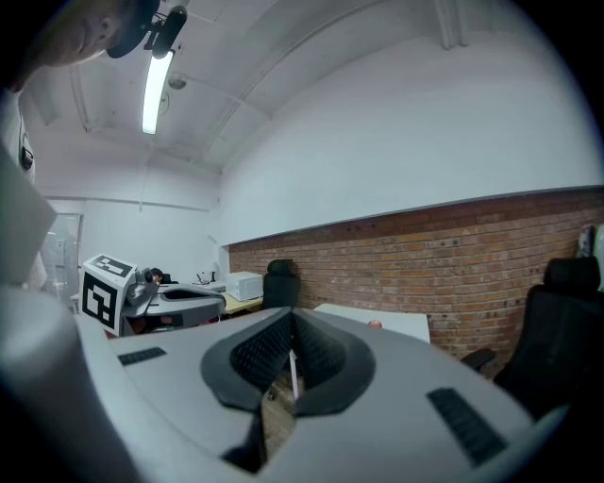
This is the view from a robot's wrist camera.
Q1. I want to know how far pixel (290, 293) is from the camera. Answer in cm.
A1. It's 122.2 centimetres away.

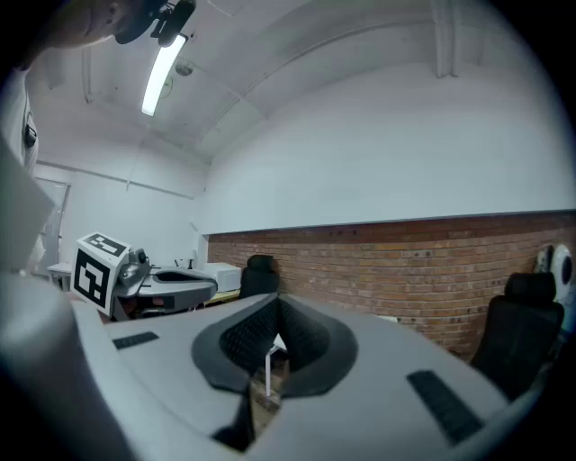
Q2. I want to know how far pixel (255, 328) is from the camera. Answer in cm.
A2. It's 7.7 centimetres away.

